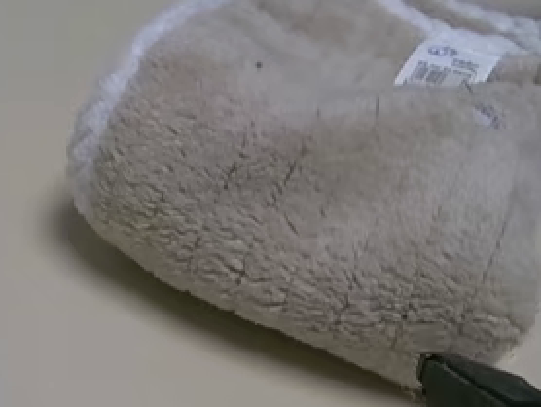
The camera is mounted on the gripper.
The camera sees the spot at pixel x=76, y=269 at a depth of 21.4 cm.
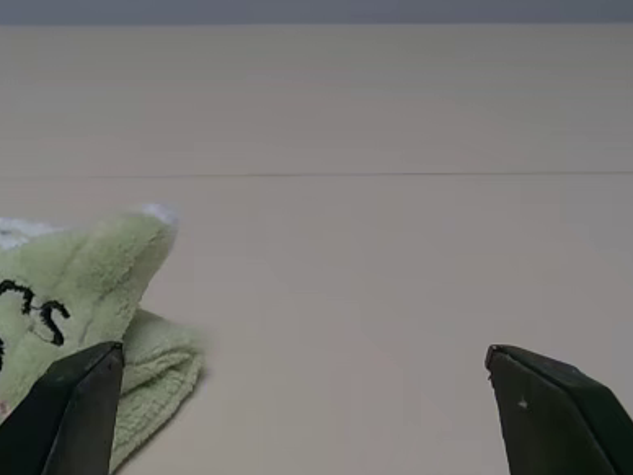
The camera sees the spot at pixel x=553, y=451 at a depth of 9.9 cm.
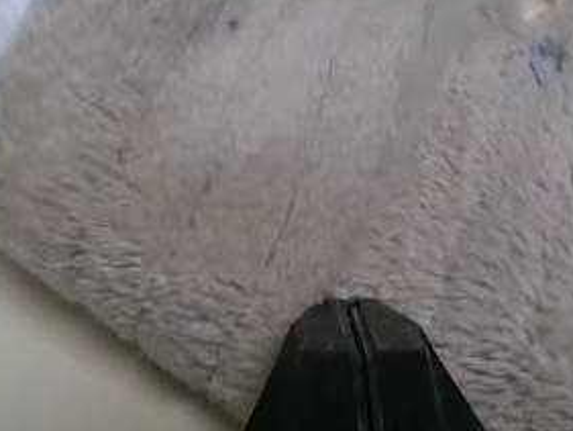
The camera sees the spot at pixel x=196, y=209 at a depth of 17.1 cm.
